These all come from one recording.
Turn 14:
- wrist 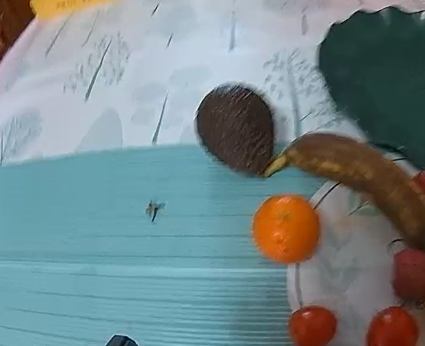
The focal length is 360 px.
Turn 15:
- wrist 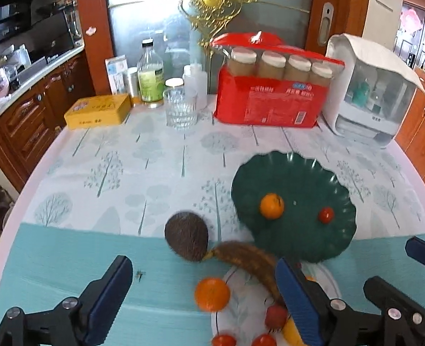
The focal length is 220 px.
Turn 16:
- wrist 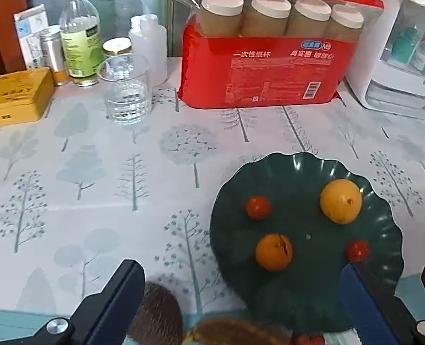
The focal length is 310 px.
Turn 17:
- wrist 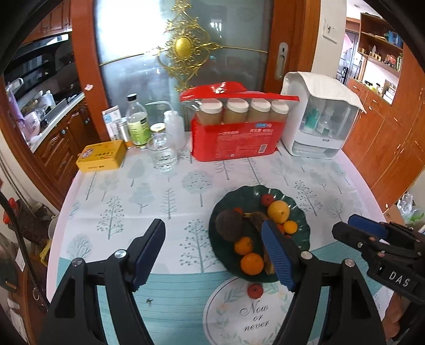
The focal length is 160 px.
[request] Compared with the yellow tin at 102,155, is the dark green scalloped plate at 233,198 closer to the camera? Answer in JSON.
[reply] {"value": true}
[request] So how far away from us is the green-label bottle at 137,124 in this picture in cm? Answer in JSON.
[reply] {"value_cm": 46.6}
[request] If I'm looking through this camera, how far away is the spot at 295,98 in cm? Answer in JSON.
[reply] {"value_cm": 38.9}
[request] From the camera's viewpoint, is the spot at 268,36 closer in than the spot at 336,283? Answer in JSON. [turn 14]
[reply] {"value": false}
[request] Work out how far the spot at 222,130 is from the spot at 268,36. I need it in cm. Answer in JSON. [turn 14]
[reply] {"value_cm": 19.3}
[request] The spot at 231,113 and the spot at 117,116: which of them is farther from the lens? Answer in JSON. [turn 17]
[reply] {"value": "spot at 117,116"}
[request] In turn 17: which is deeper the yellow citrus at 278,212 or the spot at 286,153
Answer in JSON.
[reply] {"value": "spot at 286,153"}
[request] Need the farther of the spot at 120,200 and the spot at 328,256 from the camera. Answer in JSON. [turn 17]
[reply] {"value": "spot at 120,200"}
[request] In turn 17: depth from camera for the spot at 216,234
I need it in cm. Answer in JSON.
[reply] {"value_cm": 33.6}
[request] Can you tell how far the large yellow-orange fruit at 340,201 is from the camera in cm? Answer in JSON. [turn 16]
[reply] {"value_cm": 34.4}
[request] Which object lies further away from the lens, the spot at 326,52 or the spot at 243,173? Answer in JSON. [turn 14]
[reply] {"value": "spot at 326,52"}
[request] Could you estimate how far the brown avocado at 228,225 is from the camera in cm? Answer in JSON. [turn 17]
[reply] {"value_cm": 30.9}
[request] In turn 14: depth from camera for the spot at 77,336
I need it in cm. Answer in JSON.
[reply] {"value_cm": 24.4}
